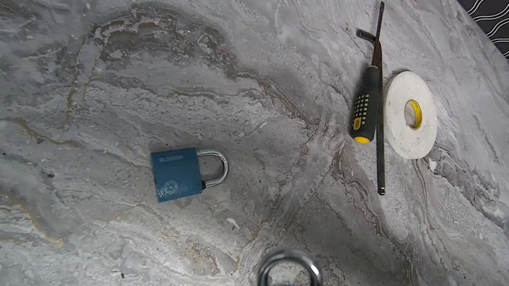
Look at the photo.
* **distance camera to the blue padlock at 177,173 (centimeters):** 22.7
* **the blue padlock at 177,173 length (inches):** 2.5
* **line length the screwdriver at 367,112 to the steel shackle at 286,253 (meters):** 0.279
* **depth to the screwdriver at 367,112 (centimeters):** 33.7
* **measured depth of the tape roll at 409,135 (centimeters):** 40.2
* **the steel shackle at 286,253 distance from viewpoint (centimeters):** 8.6
